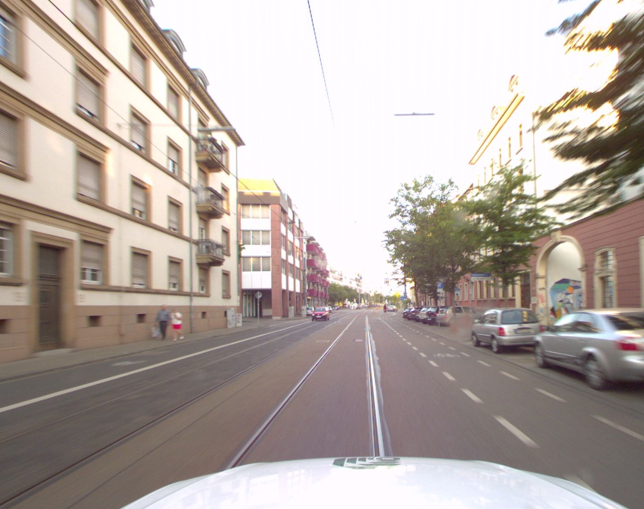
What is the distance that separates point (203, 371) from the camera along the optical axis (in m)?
10.2

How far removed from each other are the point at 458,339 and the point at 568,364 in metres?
10.1

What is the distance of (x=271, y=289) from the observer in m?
53.3

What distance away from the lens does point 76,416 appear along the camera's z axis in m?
6.12

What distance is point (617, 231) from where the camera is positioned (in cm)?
1650

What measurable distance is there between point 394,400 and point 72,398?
5810 mm

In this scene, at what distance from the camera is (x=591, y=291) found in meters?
18.3

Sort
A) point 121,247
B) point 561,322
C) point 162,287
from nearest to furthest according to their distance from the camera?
point 561,322 → point 121,247 → point 162,287

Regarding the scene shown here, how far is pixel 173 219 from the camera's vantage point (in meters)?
24.3

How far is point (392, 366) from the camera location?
32.4 feet

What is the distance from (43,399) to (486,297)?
3405 cm

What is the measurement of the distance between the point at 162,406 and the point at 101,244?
12803 mm

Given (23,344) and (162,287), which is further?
(162,287)

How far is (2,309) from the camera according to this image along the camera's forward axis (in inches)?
496

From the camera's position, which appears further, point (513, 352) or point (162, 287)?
point (162, 287)

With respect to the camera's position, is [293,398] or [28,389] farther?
[28,389]

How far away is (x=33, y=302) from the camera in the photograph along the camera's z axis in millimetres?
13716

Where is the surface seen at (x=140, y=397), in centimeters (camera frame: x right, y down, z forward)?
(-317, 252, 736)

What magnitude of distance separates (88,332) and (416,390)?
13870 mm

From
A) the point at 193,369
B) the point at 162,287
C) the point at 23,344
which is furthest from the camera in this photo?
the point at 162,287

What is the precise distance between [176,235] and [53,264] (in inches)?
351

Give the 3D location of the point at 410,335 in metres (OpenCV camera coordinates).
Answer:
(4.64, 4.14, 20.47)

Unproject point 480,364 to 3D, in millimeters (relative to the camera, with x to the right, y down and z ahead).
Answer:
(4112, 2805, 9988)
